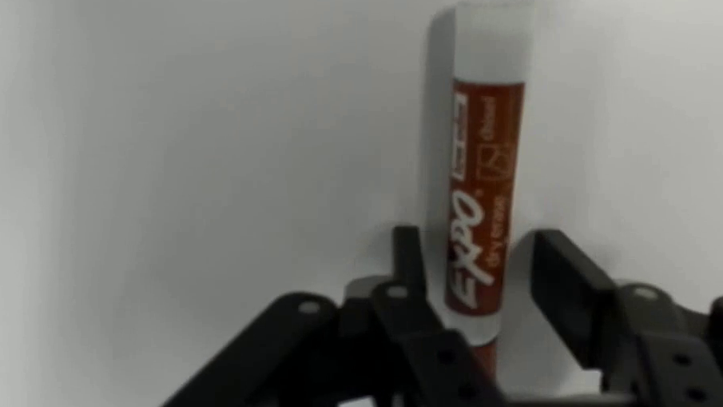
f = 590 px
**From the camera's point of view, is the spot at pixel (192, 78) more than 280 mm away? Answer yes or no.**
No.

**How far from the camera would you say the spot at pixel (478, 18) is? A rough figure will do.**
131 mm.

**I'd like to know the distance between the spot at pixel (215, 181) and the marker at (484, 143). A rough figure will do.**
79 mm.

